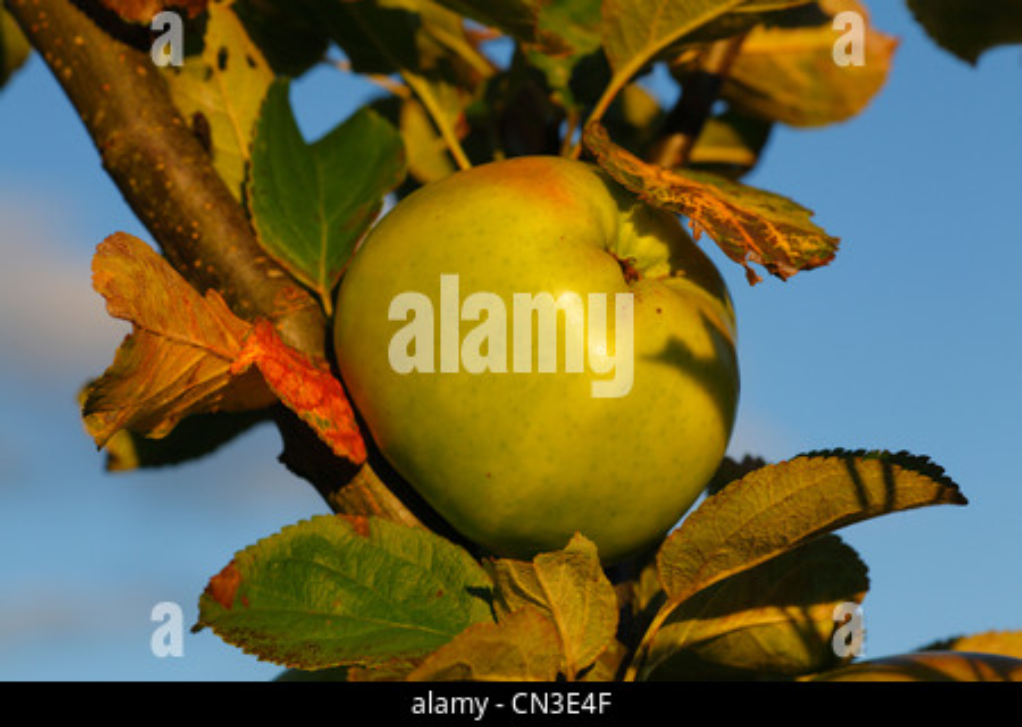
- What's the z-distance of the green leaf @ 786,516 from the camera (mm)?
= 304
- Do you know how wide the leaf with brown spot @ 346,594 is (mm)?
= 27
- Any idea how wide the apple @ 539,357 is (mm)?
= 79
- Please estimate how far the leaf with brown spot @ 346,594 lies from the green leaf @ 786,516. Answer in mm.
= 81
